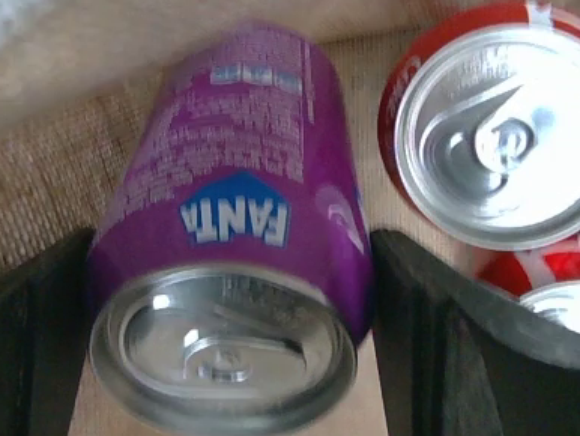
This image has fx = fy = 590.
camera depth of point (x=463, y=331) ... 0.085 metres
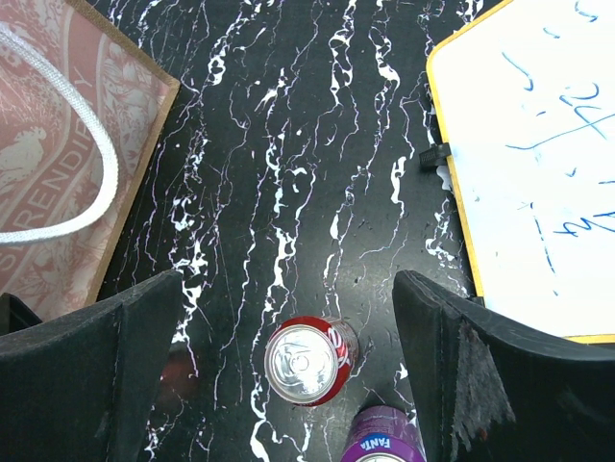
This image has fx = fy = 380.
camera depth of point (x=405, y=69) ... 0.426 metres
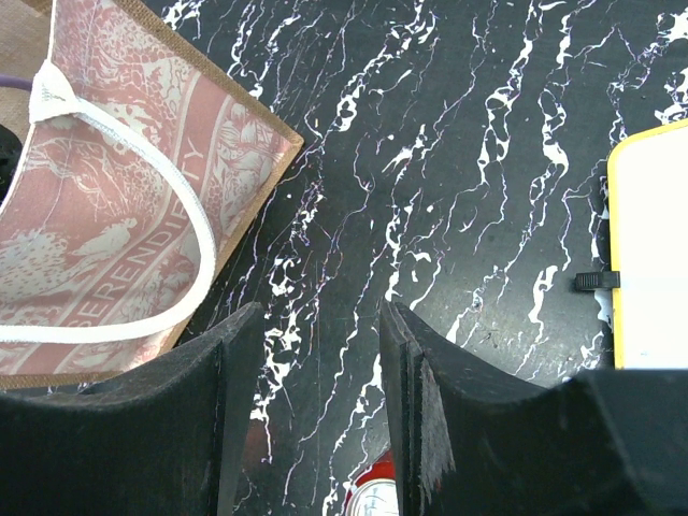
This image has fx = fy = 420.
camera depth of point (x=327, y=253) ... 0.437 metres
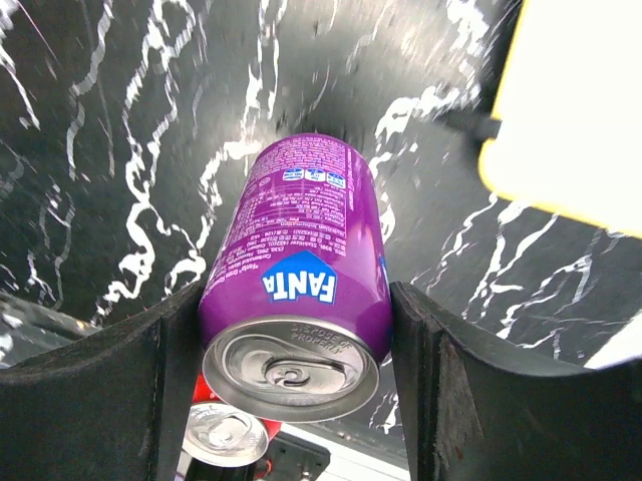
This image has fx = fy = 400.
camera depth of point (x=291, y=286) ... 0.108 metres
